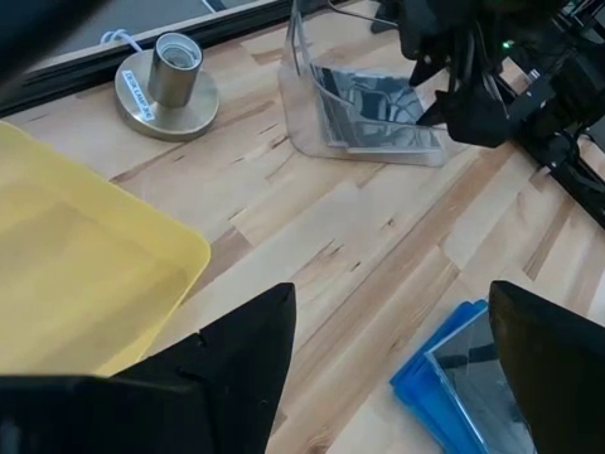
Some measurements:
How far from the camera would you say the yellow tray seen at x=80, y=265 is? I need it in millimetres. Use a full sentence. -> The yellow tray seen at x=80, y=265 is at a depth of 326 millimetres.
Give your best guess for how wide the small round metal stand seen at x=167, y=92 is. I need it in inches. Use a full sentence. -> The breadth of the small round metal stand seen at x=167, y=92 is about 3.9 inches.
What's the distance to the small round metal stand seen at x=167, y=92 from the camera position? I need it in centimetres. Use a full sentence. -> In camera coordinates, the small round metal stand seen at x=167, y=92 has a depth of 37.9 centimetres.
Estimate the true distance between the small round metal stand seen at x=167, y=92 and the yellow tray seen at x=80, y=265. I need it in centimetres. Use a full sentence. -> The actual distance between the small round metal stand seen at x=167, y=92 and the yellow tray seen at x=80, y=265 is close to 17.2 centimetres.
